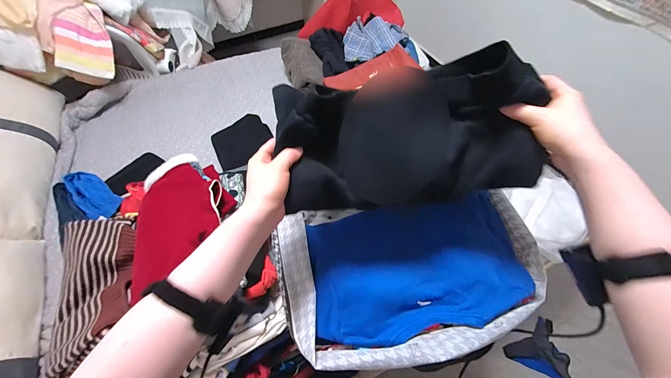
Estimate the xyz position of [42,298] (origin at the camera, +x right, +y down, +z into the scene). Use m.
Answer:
(-0.982, 0.366, 0.956)

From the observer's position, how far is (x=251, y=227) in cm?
34.8

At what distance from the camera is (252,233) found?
1.155 ft

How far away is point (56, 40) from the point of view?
1.229 meters

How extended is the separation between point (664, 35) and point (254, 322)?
75.92 inches

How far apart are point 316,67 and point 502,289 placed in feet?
4.215

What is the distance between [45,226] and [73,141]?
497mm

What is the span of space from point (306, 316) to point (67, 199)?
110.4 cm

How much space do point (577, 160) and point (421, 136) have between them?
187 millimetres

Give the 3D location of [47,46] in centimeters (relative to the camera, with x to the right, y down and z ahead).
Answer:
(-124.4, -61.5, 122.9)

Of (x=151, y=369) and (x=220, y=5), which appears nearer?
(x=151, y=369)

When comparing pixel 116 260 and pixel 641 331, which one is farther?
pixel 116 260

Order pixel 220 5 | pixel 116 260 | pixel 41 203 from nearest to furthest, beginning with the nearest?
1. pixel 116 260
2. pixel 41 203
3. pixel 220 5

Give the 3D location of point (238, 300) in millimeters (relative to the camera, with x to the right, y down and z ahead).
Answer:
(-125, 144, 369)

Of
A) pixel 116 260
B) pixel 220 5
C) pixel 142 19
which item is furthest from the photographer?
pixel 220 5

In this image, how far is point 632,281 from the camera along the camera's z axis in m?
0.276

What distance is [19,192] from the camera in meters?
1.057

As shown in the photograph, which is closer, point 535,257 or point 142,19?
point 535,257

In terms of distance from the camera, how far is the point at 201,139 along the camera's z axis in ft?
4.589

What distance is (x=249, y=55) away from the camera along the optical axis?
1727 mm

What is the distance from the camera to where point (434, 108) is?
0.419 metres

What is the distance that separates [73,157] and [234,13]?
4.207 ft

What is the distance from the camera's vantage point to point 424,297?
0.501 m
